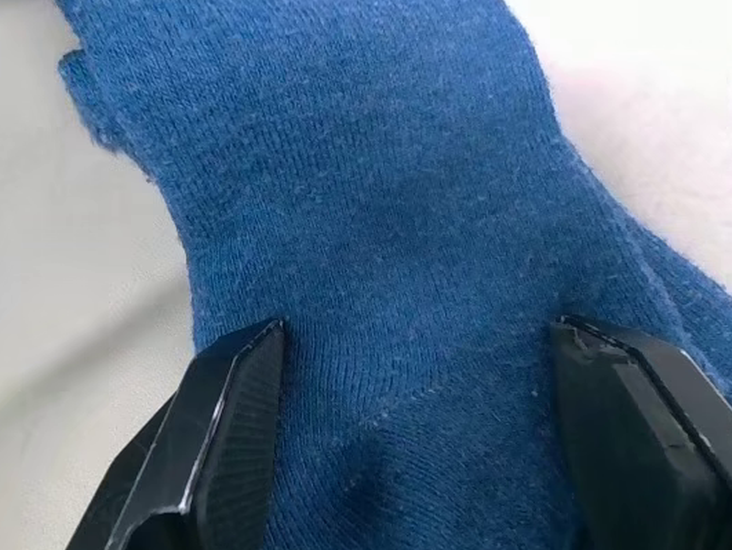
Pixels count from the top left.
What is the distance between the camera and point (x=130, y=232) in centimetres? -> 11.4 centimeters.
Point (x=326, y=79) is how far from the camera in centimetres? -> 9.6 centimeters.
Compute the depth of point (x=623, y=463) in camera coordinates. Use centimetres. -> 6.8 centimeters.
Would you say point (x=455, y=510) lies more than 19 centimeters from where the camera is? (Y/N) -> N.
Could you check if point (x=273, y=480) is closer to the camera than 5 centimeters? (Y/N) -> N.
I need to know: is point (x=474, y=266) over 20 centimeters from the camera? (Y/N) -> N.
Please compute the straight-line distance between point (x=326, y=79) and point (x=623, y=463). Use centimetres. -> 7.7 centimeters.
